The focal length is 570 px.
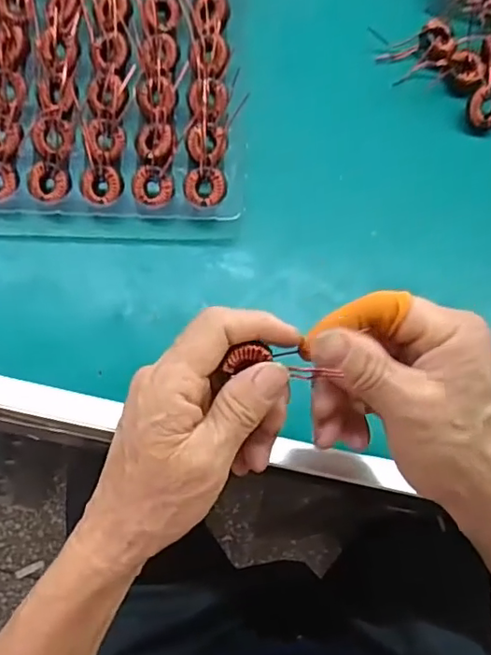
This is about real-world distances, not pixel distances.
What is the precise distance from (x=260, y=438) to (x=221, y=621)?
261 mm

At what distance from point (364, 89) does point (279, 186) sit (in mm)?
95

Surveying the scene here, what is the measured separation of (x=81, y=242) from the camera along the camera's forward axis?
402 millimetres

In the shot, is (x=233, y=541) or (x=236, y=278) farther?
(x=233, y=541)

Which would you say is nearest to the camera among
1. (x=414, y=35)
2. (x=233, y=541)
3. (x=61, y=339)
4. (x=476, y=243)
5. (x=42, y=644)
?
(x=42, y=644)

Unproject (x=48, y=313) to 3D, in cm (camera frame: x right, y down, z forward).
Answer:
(-13.1, -0.6, 38.2)

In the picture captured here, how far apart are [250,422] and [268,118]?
260 millimetres

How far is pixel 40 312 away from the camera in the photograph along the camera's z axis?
1.255 ft

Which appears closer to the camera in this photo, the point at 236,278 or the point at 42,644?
the point at 42,644

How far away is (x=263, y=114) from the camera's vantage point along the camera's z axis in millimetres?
441

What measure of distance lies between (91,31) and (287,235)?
7.49 inches

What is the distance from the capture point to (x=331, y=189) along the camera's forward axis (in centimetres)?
42.7

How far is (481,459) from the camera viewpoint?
259 millimetres

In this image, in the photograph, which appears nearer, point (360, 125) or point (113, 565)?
point (113, 565)

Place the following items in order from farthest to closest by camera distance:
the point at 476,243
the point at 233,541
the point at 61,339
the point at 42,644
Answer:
the point at 233,541, the point at 476,243, the point at 61,339, the point at 42,644

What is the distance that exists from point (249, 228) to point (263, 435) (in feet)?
0.58

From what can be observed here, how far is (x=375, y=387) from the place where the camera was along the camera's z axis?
26.2 centimetres

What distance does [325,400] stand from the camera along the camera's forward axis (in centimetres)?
27.7

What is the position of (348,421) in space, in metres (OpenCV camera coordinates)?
(0.052, 0.049, 0.287)

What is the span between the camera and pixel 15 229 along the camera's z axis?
39.6 centimetres

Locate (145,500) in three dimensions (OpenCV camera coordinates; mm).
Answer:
(-45, 77, 241)

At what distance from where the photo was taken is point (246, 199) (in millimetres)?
420

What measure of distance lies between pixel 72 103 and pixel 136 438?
27.0 cm
